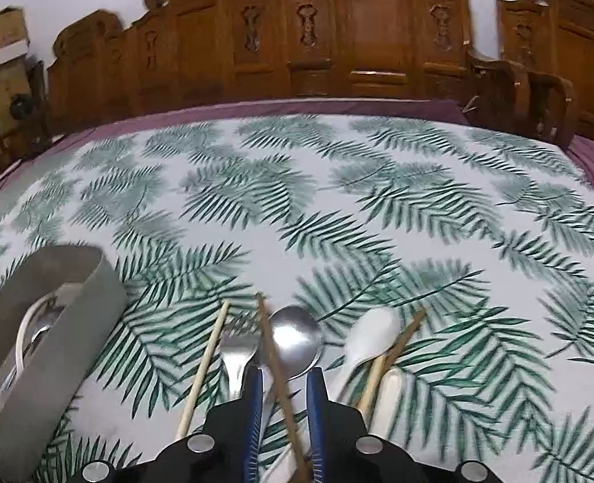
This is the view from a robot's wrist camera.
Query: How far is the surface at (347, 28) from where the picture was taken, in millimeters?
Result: 1076
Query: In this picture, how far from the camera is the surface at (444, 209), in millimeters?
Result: 347
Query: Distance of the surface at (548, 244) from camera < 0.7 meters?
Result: Yes.
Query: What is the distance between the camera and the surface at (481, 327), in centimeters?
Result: 22.2
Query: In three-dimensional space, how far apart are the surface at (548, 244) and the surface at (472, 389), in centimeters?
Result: 20.6
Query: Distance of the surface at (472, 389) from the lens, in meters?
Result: 0.184
